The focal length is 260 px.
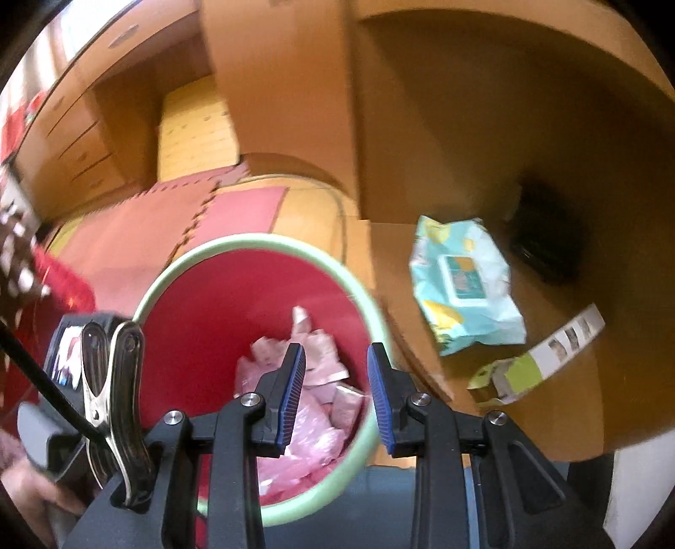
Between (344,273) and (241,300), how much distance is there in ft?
0.466

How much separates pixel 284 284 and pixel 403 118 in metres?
0.252

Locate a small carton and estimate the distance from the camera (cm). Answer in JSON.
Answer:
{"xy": [536, 359], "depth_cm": 21.6}

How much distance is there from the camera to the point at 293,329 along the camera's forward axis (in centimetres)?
32.0

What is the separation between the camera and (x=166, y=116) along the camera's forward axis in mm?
813

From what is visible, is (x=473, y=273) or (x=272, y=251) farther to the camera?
(x=473, y=273)

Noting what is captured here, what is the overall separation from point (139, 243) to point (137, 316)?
67.7 centimetres

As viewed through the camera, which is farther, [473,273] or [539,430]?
[473,273]

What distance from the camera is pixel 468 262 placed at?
34.5 cm

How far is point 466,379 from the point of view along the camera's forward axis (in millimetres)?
267

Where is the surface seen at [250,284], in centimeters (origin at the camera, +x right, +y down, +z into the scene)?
(-9.6, 0.1, 27.3)

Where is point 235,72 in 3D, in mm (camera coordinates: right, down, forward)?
(-265, -539, 457)

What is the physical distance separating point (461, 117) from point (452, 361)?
0.305 meters

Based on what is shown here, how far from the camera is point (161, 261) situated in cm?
59.6

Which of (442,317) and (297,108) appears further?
(297,108)

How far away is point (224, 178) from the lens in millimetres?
817

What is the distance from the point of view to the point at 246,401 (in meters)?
0.077

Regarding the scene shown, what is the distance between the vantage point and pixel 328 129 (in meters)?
0.459
